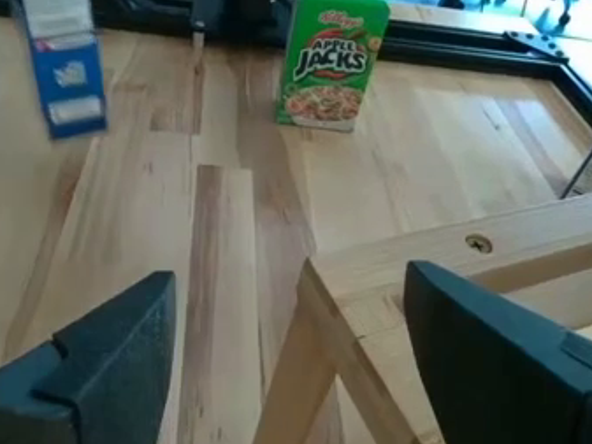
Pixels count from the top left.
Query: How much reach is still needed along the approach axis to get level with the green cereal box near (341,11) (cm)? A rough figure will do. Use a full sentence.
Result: Ignoring sideways offset, the green cereal box near (341,11) is ahead of the fingertips along the tool axis by 38 centimetres.
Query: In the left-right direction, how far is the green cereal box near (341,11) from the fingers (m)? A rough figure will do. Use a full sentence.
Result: In the left-right direction, the green cereal box near (341,11) is displaced from the claw by 0.07 metres right.
